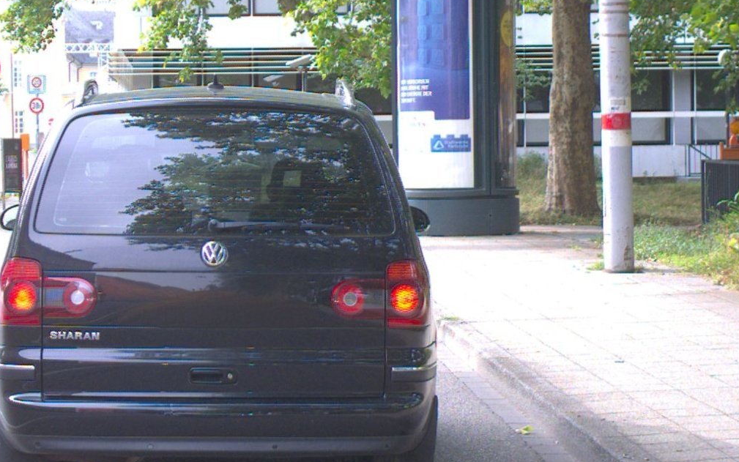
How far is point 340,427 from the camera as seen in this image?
8.89m

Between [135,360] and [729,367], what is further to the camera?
[729,367]

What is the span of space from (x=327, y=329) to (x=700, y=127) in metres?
62.1

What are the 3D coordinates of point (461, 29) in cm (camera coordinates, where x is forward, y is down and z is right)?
(3007, -240, 110)

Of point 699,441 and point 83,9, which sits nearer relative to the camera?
point 699,441

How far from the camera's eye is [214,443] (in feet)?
29.4

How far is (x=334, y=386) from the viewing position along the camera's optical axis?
8946 millimetres

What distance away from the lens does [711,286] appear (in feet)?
69.1

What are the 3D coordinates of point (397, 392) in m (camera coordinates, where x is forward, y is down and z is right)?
(9.02, 0.58, 0.10)

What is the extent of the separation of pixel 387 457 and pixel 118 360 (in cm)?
102

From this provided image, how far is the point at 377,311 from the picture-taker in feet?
29.3

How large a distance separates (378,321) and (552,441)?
4.13 meters

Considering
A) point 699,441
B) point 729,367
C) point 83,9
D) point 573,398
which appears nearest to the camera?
point 699,441

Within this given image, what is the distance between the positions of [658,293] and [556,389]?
662cm

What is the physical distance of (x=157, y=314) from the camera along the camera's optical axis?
859cm

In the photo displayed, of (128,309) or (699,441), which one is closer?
(128,309)

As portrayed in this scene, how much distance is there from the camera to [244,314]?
895 centimetres

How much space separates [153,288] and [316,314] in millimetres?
590

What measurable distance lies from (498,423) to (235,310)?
4761mm

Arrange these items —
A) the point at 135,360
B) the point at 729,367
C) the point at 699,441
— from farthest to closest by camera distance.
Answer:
1. the point at 729,367
2. the point at 699,441
3. the point at 135,360

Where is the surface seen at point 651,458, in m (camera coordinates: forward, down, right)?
(11.18, 1.00, 1.24)

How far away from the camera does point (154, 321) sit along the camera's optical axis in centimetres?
890

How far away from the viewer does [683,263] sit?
24097 millimetres
